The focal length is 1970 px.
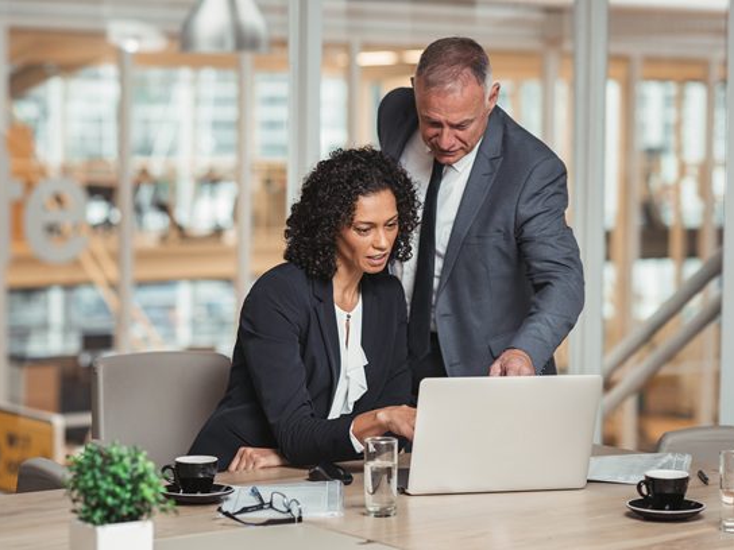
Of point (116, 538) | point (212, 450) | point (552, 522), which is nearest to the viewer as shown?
point (116, 538)

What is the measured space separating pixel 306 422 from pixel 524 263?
99 cm

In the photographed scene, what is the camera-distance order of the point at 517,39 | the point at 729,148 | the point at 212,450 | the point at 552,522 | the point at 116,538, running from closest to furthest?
1. the point at 116,538
2. the point at 552,522
3. the point at 212,450
4. the point at 729,148
5. the point at 517,39

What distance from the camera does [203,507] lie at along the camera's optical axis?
11.6ft

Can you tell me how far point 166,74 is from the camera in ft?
29.0

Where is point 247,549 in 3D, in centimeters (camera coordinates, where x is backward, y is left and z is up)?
(-313, 19, -44)

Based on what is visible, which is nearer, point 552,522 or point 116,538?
point 116,538

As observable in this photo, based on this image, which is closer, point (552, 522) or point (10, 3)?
point (552, 522)

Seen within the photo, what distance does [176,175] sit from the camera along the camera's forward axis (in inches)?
351

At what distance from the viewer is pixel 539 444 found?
374 centimetres

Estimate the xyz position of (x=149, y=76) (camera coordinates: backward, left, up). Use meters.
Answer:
(-8.82, 0.98, 0.89)

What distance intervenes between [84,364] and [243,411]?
15.2ft

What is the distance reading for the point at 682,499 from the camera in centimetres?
351

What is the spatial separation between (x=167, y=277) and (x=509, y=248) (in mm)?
4322

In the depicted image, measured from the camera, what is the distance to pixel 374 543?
126 inches

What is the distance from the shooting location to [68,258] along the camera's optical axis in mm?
8580

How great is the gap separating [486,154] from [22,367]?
4.38 metres

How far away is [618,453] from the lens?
4.44 meters

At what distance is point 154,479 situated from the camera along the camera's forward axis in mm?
2718

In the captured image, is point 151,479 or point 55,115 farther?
point 55,115

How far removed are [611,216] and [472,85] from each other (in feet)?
16.6

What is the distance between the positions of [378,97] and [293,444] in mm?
3662

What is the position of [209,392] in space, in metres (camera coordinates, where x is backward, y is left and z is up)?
(-5.05, 0.40, -0.30)
